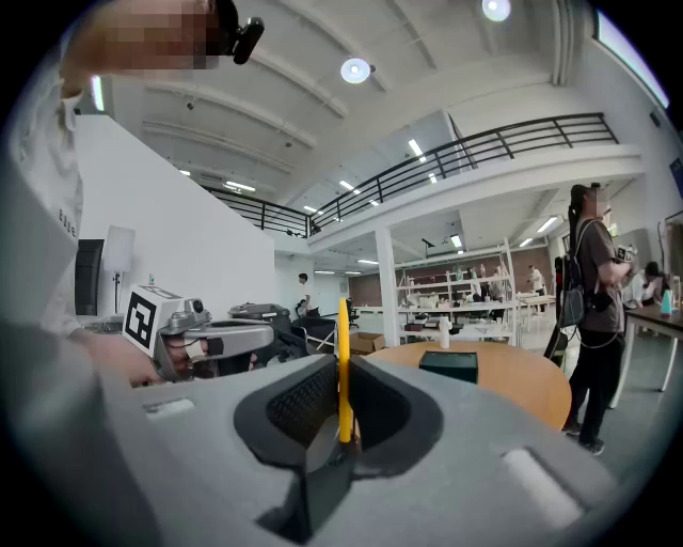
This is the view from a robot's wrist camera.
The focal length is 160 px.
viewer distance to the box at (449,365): 521 mm
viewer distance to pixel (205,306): 1317 mm
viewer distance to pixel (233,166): 4490 mm
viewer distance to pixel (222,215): 1654 mm
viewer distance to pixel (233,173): 4844 mm
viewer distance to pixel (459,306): 2213 mm
